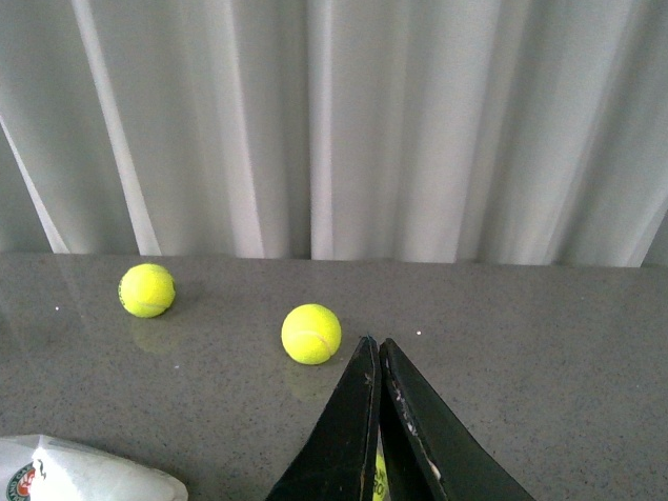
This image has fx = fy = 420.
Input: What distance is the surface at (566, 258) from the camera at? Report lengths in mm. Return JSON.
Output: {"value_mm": 706}
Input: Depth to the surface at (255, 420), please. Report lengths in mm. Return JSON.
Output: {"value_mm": 417}
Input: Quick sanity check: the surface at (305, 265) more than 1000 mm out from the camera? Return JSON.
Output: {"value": false}
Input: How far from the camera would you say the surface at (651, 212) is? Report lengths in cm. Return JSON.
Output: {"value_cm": 61.6}
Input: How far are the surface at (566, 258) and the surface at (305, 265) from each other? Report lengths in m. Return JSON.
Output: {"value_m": 0.441}
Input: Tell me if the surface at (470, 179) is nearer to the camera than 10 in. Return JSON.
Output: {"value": false}
